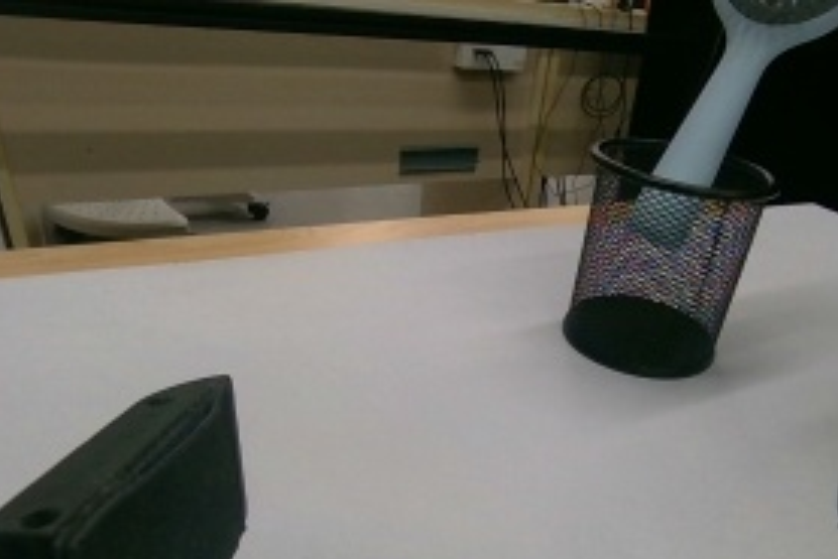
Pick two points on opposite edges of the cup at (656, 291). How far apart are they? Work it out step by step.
True span ≈ 9.2 cm
Endpoints: (639, 372), (680, 186)
Span in the image = √((680 - 639)² + (372 - 186)²) = 190 px
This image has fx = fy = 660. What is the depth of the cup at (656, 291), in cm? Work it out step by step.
Depth = focal length × true span / span in the image = 660 × 9.2 / 190 = 32.0 cm
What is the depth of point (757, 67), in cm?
30.7
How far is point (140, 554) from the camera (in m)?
0.07
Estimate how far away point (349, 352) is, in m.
0.32
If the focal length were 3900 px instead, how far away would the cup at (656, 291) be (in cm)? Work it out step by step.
Depth = focal length × true span / span in the image = 3900 × 9.2 / 190 = 188.8 cm
